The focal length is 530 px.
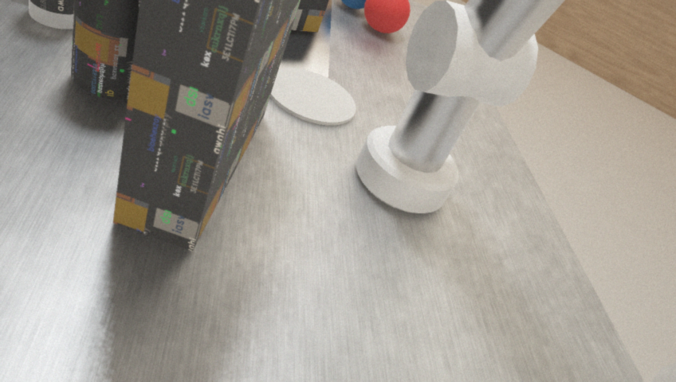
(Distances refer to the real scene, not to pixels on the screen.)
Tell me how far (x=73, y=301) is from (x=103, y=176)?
0.355ft

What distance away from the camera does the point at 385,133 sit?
49.1 centimetres

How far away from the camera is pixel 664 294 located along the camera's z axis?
188.8cm

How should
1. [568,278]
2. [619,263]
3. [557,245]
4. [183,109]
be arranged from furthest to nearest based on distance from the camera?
[619,263], [557,245], [568,278], [183,109]

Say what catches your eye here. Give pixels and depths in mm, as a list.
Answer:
- coaster [312, 97]: 556 mm

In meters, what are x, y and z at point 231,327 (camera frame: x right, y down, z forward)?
(-0.065, 0.083, 0.323)

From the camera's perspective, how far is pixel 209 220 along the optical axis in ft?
1.255

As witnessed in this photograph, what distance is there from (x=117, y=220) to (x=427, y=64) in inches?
9.82

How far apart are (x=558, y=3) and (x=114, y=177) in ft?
1.083

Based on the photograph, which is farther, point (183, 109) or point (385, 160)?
point (385, 160)

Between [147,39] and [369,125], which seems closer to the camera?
[147,39]

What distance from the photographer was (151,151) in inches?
12.21

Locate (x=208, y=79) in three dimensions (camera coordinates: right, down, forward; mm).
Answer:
(-67, -58, 277)

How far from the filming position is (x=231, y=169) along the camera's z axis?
1.317 feet

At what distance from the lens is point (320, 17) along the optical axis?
68.0 centimetres

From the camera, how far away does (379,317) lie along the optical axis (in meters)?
0.370

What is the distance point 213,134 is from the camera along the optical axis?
297 millimetres

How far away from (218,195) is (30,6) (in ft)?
0.925
